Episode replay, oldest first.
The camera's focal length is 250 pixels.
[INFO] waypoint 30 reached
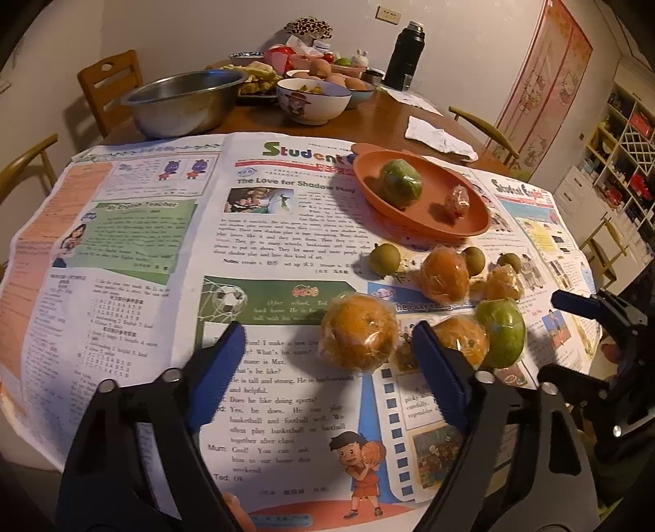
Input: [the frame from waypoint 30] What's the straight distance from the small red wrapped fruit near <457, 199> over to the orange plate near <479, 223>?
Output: 0.035 m
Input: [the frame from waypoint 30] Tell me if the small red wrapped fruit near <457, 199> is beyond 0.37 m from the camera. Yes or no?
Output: No
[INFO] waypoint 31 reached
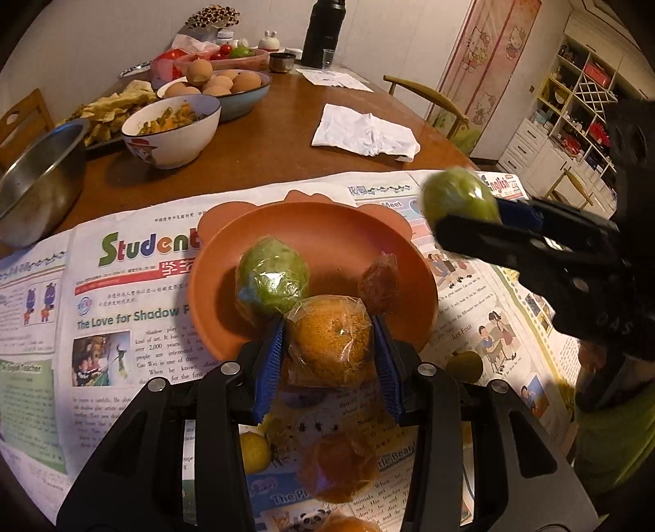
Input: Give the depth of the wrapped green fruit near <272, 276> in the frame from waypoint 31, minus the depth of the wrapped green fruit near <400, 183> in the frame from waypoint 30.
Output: -0.083 m
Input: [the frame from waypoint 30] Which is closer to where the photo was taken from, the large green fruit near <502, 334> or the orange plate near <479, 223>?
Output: The large green fruit
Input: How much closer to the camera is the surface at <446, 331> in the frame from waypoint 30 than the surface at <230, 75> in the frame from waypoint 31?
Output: 0.188 m
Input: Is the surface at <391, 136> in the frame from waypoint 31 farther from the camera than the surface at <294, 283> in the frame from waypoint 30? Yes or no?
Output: Yes
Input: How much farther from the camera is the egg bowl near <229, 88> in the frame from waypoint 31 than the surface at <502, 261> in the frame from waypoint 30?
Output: 0.080 m
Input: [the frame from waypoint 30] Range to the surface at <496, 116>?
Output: 1.231 m
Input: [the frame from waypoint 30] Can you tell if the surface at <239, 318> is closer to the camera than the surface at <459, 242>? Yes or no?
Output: Yes
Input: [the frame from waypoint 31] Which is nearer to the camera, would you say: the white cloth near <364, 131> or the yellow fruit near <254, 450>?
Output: The yellow fruit
